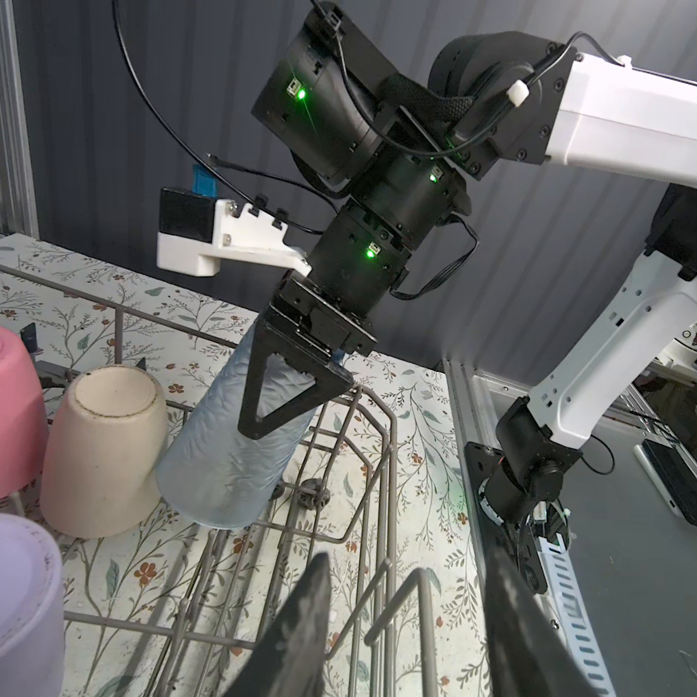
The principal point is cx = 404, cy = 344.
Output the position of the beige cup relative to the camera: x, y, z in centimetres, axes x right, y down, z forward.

(-20.3, 6.0, 26.3)

